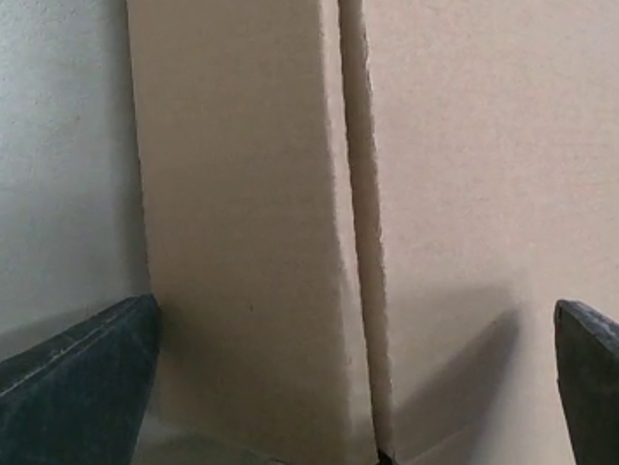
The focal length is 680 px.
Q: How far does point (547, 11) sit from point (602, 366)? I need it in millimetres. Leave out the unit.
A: 113
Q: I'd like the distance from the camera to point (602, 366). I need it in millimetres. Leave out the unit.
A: 111
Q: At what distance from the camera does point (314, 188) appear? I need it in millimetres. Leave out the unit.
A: 125
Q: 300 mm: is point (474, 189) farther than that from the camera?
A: no
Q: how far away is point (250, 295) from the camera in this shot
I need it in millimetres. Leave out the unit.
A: 139
